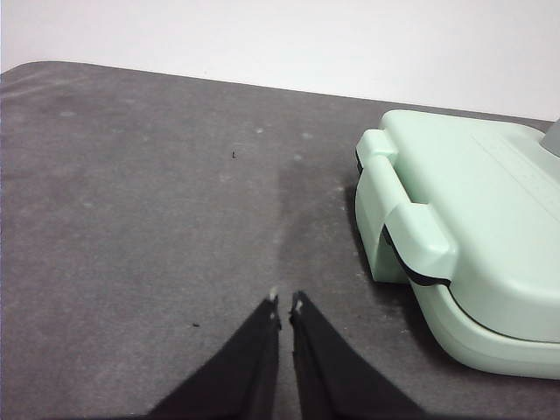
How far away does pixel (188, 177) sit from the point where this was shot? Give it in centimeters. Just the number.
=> 40.4
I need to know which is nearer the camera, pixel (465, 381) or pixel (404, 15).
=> pixel (465, 381)
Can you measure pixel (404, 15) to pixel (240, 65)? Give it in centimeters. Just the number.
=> 28.0
